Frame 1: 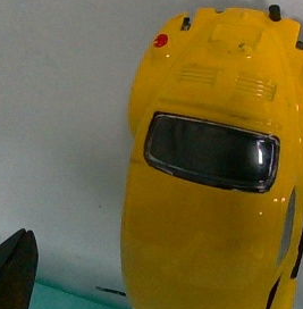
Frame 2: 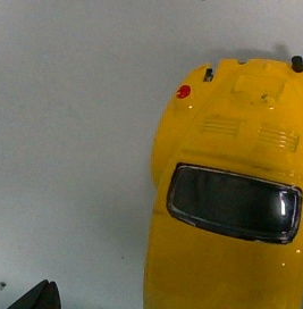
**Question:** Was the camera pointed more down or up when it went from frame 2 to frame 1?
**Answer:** Down

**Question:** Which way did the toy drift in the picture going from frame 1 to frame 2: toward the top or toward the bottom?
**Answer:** Toward the bottom

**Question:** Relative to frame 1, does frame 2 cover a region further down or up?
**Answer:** Up

